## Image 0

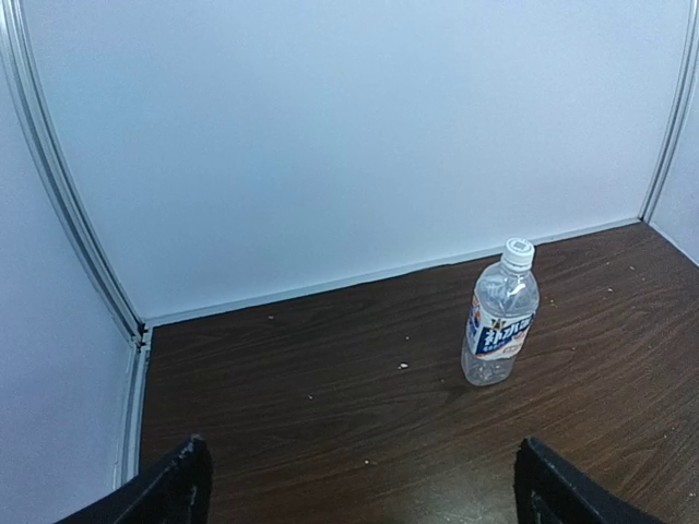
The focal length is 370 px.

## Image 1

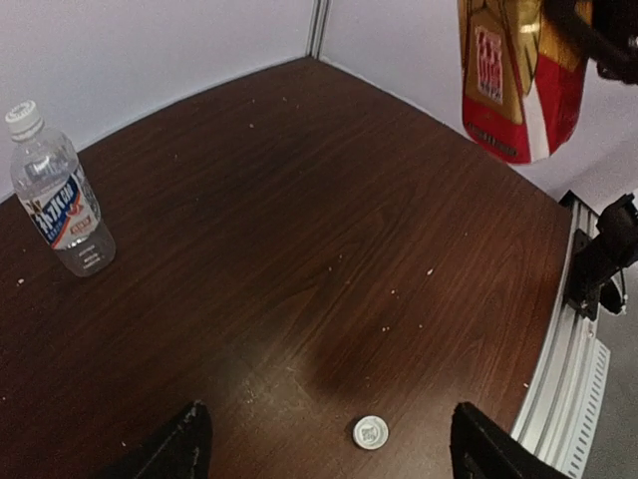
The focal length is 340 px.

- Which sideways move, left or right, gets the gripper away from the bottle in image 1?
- right
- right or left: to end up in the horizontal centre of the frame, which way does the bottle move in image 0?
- left
